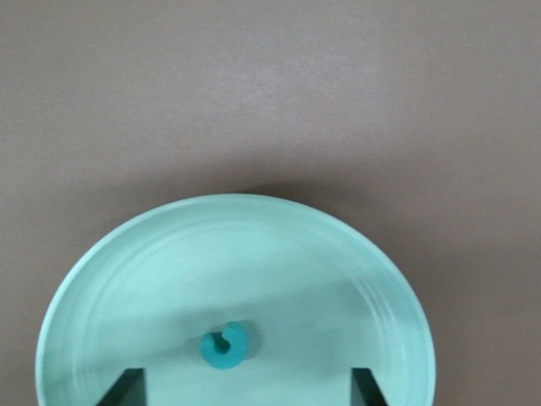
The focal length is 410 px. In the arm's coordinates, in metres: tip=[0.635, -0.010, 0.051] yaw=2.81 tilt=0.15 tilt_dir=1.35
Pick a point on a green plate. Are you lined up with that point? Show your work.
Green plate: pixel (145, 288)
Where the gripper would land: (253, 321)
Offset right in the picture ≈ -0.055 m
Offset up in the picture ≈ 0.020 m
Picture right, in the arm's axes = (cos(yaw), sin(yaw)) = (cos(2.81), sin(2.81)) = (-0.946, 0.326)
Picture up, in the arm's axes = (-sin(yaw), cos(yaw)) = (-0.326, -0.946)
Move = offset right × picture right + offset up × picture up = -0.055 × (-0.946, 0.326) + 0.020 × (-0.326, -0.946) = (0.046, -0.037) m
Goal = tip + move = (0.635, -0.010) + (0.046, -0.037) = (0.681, -0.047) m
Distance to move = √(0.046² + (-0.037)²) = 0.059 m
Lined up (within 0.02 m)? 0.059 ≥ 0.02, so no
